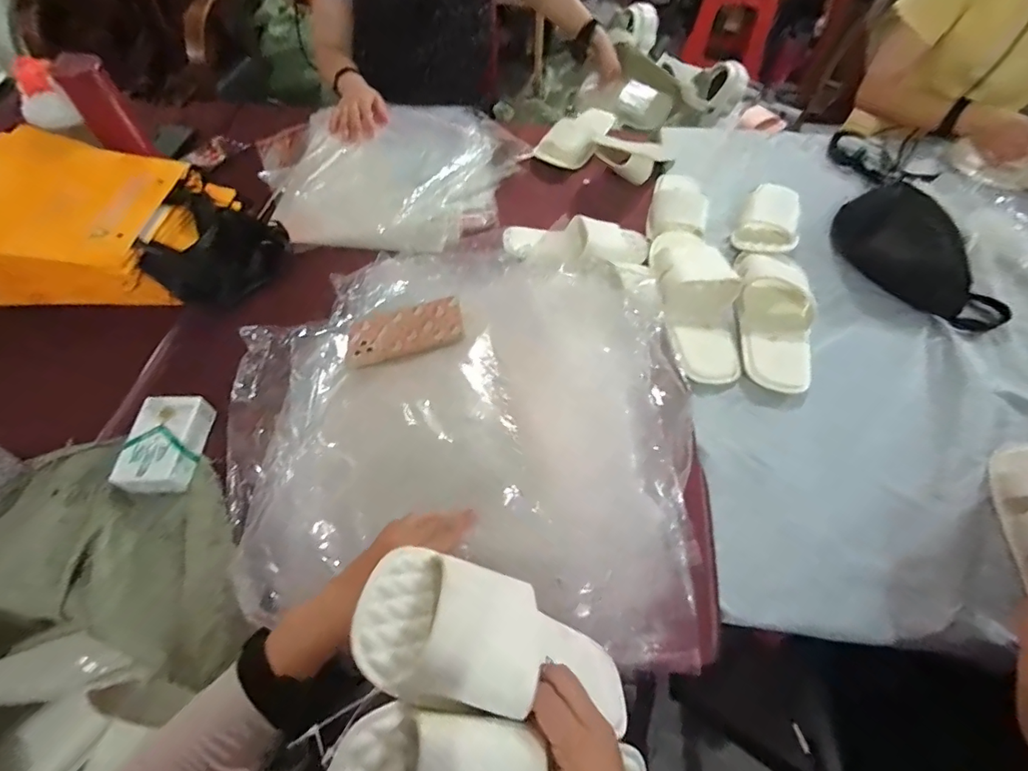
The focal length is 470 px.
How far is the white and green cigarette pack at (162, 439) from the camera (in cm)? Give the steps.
Edge pixels: (186, 396), (143, 493)
Actual size across the line of sight ≈ 12.7 cm
Size in the image = √((186 − 143)² + (493 − 396)²) = 106 px
Distance from the camera = focal length × actual size / size in the image = 470 × 12.7 / 106 = 56.3 cm
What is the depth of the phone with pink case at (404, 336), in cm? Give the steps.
Edge pixels: (347, 345), (462, 318)
Actual size across the line of sight ≈ 16.1 cm
Size in the image = √((462 − 347)² + (345 − 318)²) = 118 px
Distance from the camera = focal length × actual size / size in the image = 470 × 16.1 / 118 = 64.1 cm
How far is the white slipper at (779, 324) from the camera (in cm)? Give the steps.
Edge pixels: (774, 256), (779, 393)
Actual size across the line of sight ≈ 20.0 cm
Size in the image = √((779 − 774)² + (393 − 256)²) = 137 px
Distance from the camera = focal length × actual size / size in the image = 470 × 20.0 / 137 = 68.6 cm
